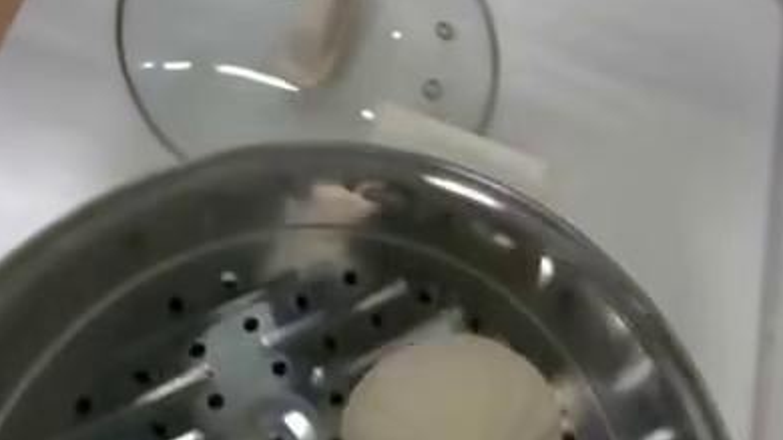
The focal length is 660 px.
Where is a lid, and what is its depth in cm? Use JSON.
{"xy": [296, 63], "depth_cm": 45.2}
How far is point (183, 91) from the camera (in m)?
0.463
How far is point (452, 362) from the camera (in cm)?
22.7
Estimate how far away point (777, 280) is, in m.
0.535
